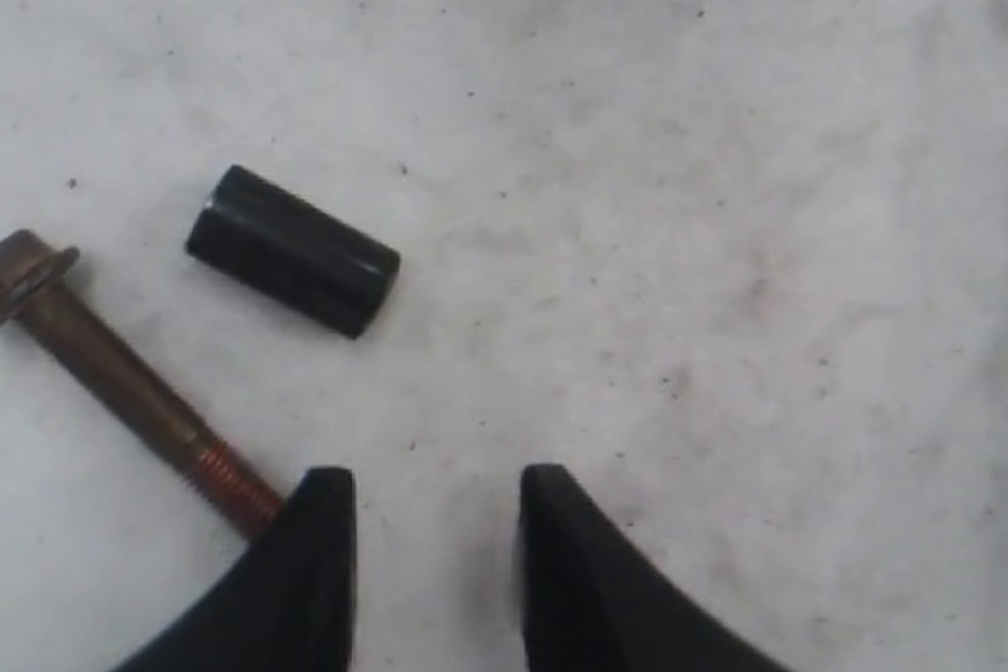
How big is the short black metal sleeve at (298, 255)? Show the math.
True size ≈ 3.3 cm
Endpoints: (207, 205), (383, 302)
Apparent size = √((383 - 207)² + (302 - 205)²) = 201 px
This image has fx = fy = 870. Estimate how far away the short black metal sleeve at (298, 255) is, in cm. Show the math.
Depth = focal length × true size / apparent size = 870 × 3.3 / 201 = 14.3 cm
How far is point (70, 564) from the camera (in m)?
0.15
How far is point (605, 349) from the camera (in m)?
0.17
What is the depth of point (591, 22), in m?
0.17
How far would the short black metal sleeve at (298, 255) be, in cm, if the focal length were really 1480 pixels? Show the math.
Depth = focal length × true size / apparent size = 1480 × 3.3 / 201 = 24.3 cm
